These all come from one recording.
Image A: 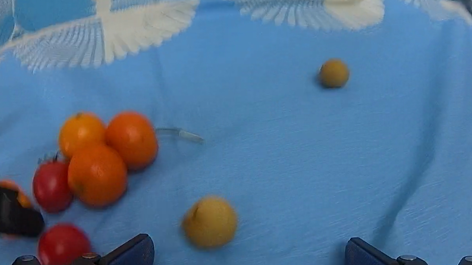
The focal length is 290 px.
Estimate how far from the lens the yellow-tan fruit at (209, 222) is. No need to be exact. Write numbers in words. Fourteen centimetres
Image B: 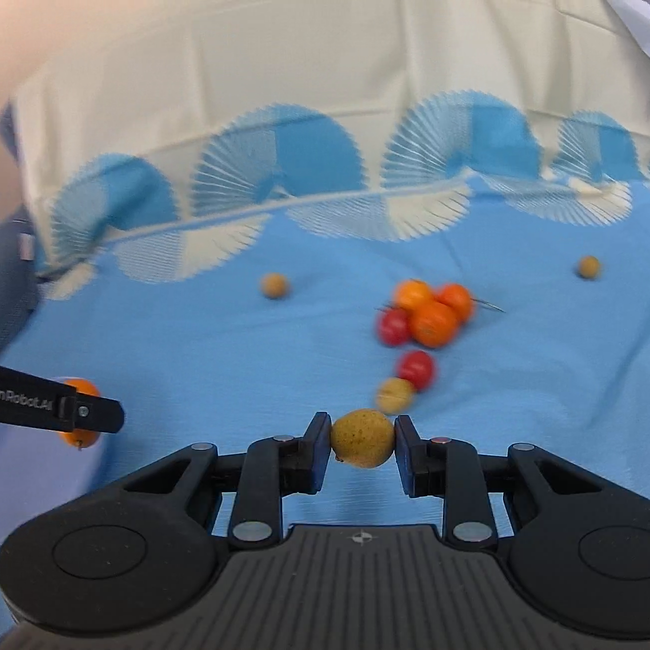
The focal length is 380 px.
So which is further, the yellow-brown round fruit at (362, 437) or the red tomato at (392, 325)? The red tomato
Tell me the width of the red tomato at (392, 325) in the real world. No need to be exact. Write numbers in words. Three centimetres
